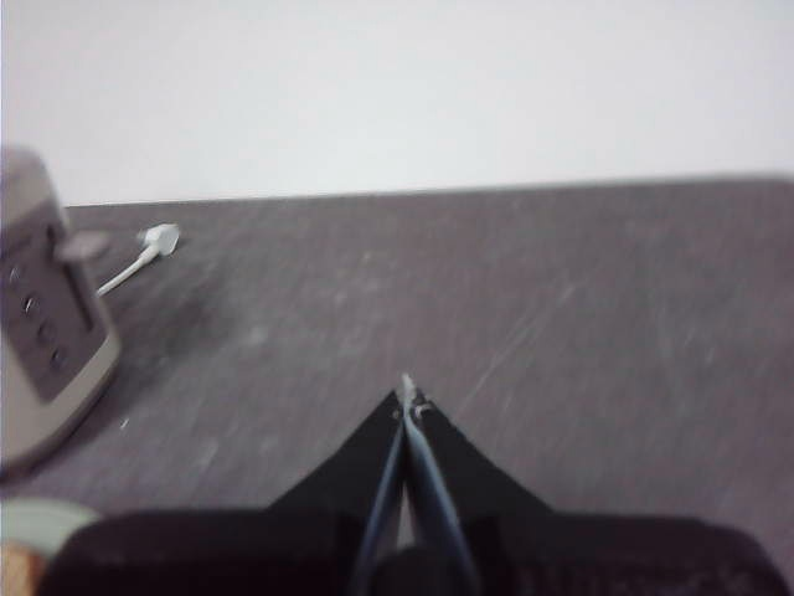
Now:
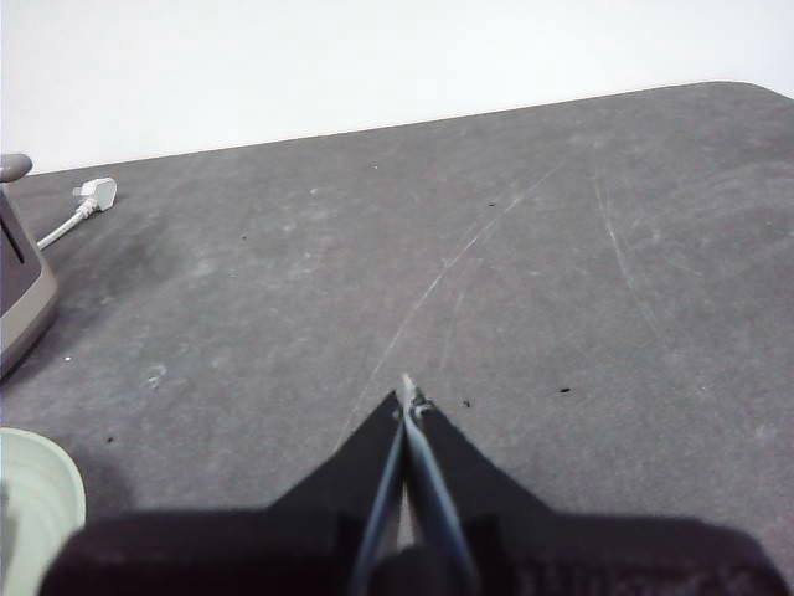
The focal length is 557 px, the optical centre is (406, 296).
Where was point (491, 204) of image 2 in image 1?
[542, 294]
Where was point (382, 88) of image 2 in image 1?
[440, 154]
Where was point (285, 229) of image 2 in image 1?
[337, 298]
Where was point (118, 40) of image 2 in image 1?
[194, 90]
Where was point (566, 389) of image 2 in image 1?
hidden
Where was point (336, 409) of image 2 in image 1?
hidden
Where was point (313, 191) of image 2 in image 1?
[366, 258]
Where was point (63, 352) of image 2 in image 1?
[121, 415]
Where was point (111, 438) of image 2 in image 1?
hidden
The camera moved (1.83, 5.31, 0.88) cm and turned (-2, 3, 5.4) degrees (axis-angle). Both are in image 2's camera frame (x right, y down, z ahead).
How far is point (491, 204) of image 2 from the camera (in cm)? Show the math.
Match in image 1: (542, 294)
Lens distortion: small
With the camera's turn undone = (542, 294) rotated by (2, -3, -5.4) degrees = (510, 263)
Disparity in y = 263 - 204 = 59 px
Pixels from centre = 263 - 296 = -33 px
Depth = (focal length × move down - pixels from centre × move ahead) / disparity = (557 × 5.31 - (-33) × 0.88) / 59 = (2957.67 - (-29.04)) / 59 = 2986.71 / 59 = 50.6 cm
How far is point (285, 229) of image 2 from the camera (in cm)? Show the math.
Match in image 1: (337, 298)
Lens distortion: small
With the camera's turn undone = (337, 298) rotated by (2, -3, -5.4) degrees = (307, 286)
Disparity in y = 286 - 229 = 57 px
Pixels from centre = 286 - 296 = -10 px
Depth = (focal length × move down - pixels from centre × move ahead) / disparity = (557 × 5.31 - (-10) × 0.88) / 57 = (2957.67 - (-8.8)) / 57 = 2966.47 / 57 = 52.0 cm
